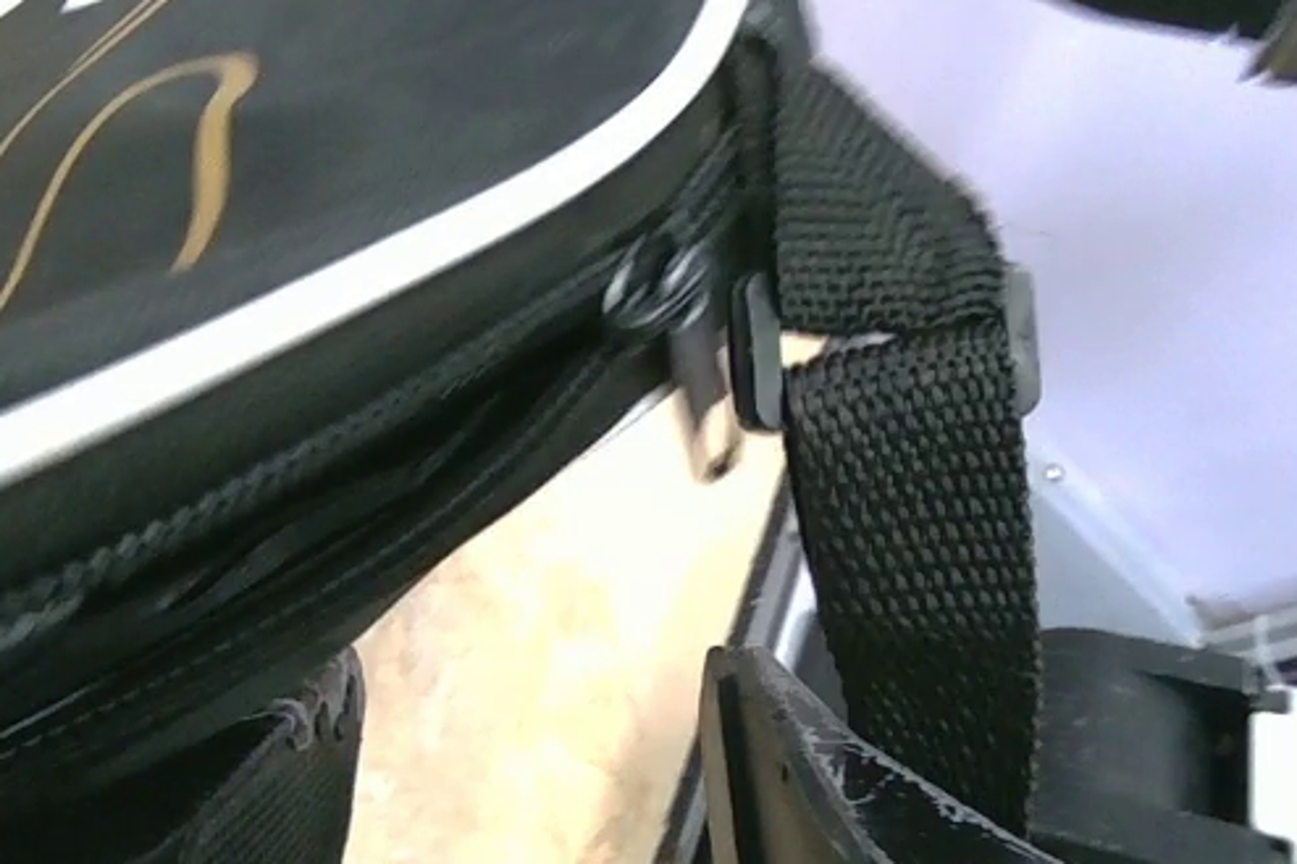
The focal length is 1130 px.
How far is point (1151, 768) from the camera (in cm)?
27.5
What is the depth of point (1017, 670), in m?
0.100
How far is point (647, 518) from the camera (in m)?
0.403
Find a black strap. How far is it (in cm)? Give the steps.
Position in the image: (904, 432)
Edges: (789, 455), (1018, 424)
Size in pixels = sqrt((1018 - 789)**2 + (455 - 424)**2) = 231 px
True size ~ 1.9 cm
Distance from the camera = focal length * true size / size in pixels = 1130 * 1.9 / 231 = 9.3 cm
